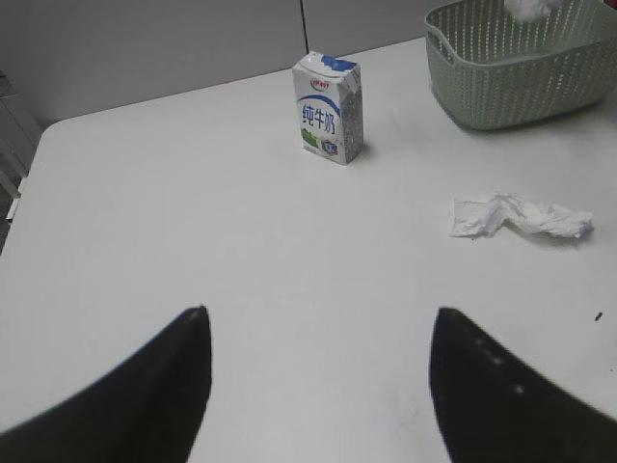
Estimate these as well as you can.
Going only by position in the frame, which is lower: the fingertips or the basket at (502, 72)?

the fingertips

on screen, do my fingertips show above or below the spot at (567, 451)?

above

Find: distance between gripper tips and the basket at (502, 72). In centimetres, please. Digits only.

44.3

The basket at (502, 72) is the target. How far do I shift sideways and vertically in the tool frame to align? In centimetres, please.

18.7 right; 4.1 up

